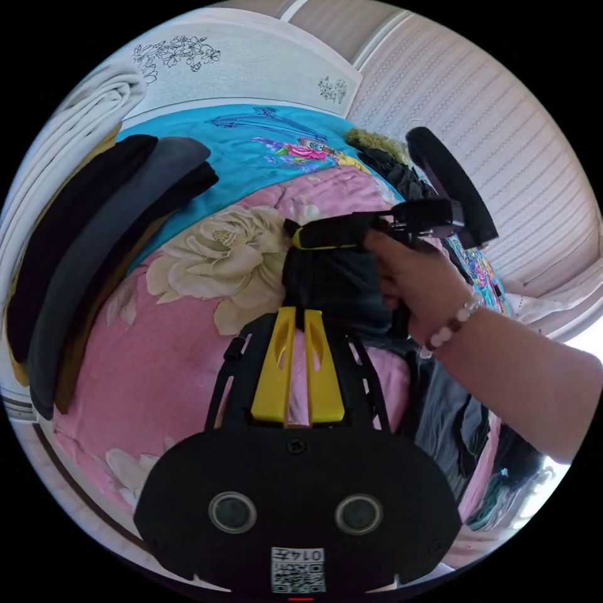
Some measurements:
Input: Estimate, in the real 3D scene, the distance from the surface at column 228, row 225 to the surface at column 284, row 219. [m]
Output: 0.084 meters.
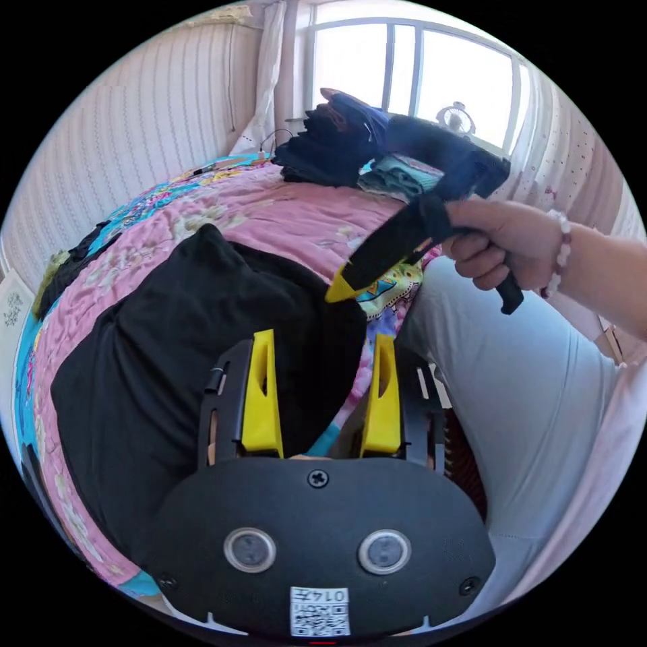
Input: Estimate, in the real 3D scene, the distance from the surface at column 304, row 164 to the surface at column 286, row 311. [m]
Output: 0.592 meters.
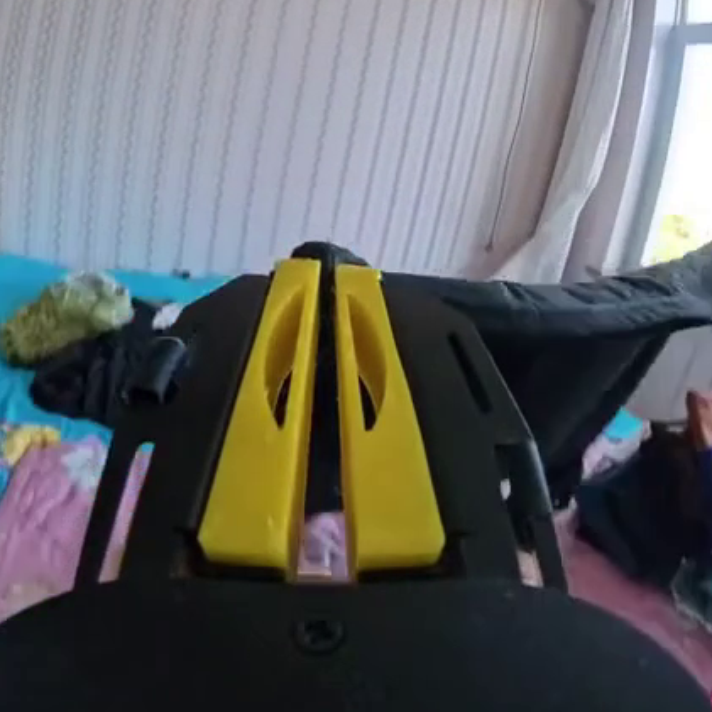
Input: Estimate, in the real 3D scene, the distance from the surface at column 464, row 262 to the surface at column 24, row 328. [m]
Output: 2.274 meters.
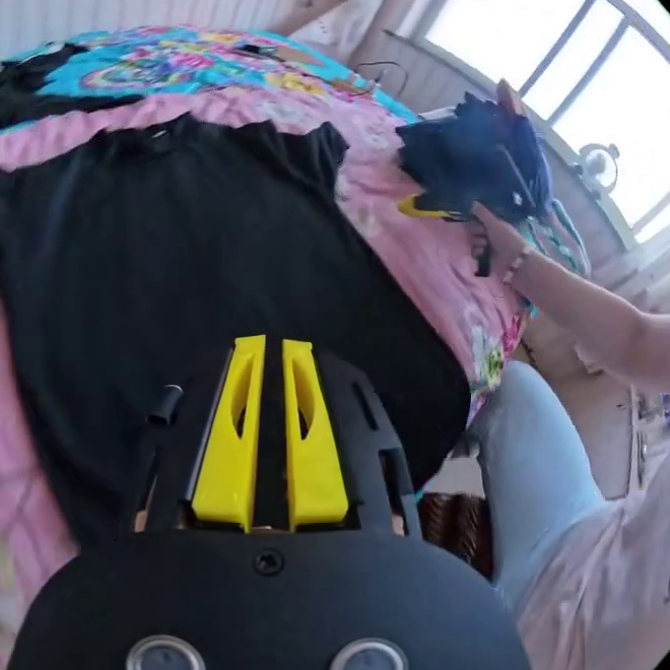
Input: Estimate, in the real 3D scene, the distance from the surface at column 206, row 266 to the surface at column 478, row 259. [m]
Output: 0.626 meters.
